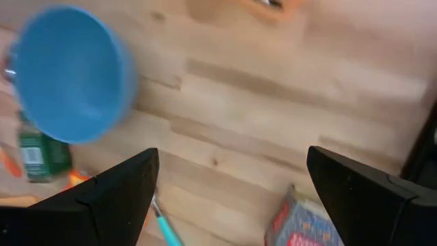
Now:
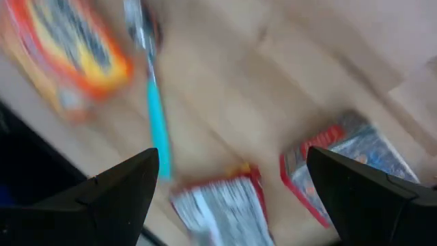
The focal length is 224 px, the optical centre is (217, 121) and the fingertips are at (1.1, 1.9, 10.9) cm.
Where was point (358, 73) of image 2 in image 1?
[282, 162]
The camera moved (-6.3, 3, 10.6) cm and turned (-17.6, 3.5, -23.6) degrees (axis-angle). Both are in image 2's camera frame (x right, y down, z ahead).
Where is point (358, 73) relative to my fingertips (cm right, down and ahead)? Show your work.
In image 1: (282, 162)
Lens distortion: small
Corrected for the turn = (282, 162) rotated by (17.6, -3.5, 23.6) degrees = (259, 113)
Shift in x = 259 - 358 = -99 px
Pixels from centre = 259 - 217 = 42 px
Depth = (focal length * move right - pixels from centre * move ahead) / shift = (224 * (-6.3) - 42 * 10.6) / (-99) = (-1411.2 - 445.2) / (-99) = -1856.4 / (-99) = 18.8 cm
Right of the camera ≈ 12.0 cm
Down from the camera ≈ -4.1 cm
Offset = (right, down, depth) - fingertips = (12.0, -4.1, 18.8) - (1.1, 1.9, 10.9) = (10.9, -6.0, 7.9) cm
Would closing now pinch that exact spot? no
